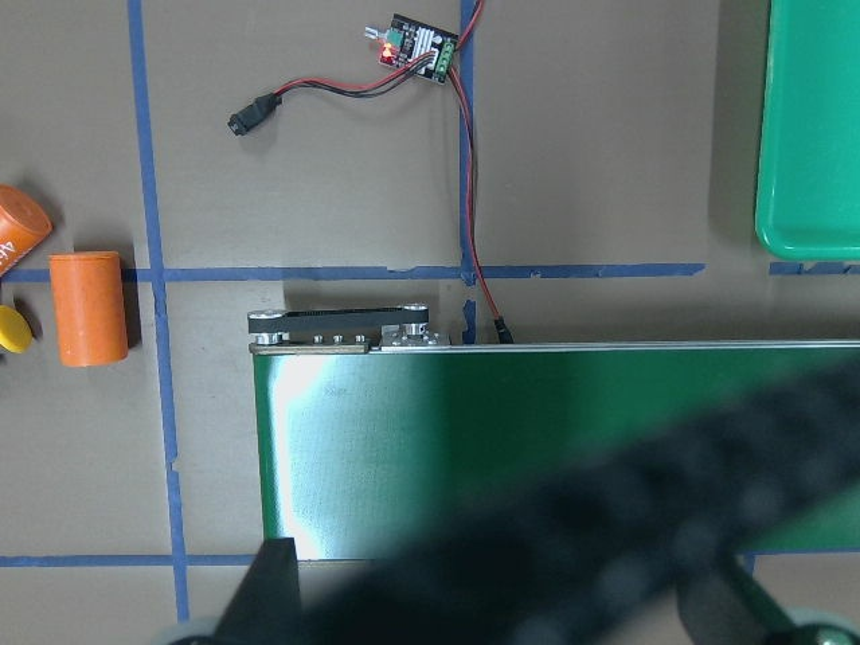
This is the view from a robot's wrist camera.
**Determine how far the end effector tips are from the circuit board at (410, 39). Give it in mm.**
393 mm

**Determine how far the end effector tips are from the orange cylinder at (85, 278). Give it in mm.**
398 mm

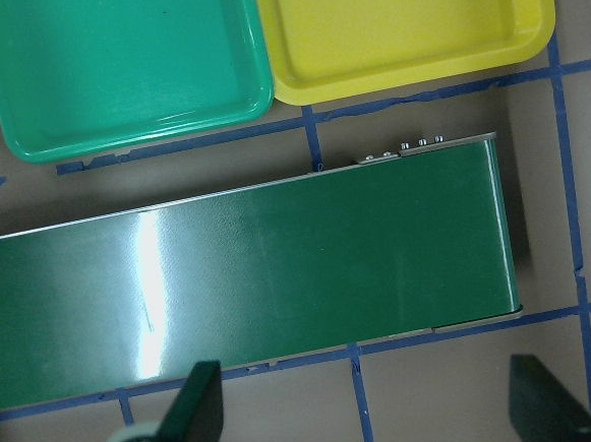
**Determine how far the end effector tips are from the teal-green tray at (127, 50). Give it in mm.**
392 mm

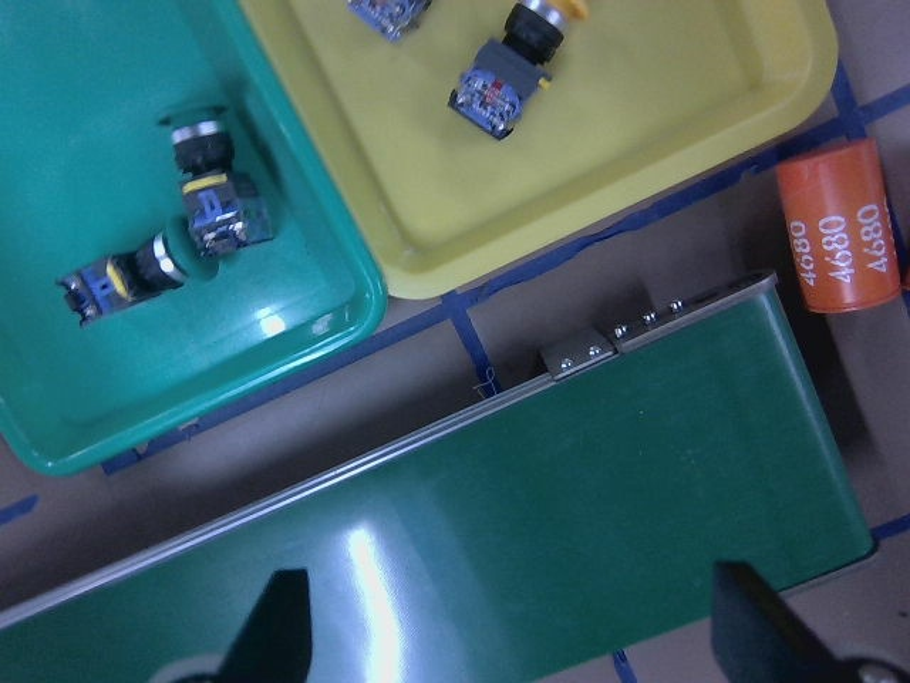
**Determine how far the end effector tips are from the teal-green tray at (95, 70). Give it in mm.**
355 mm

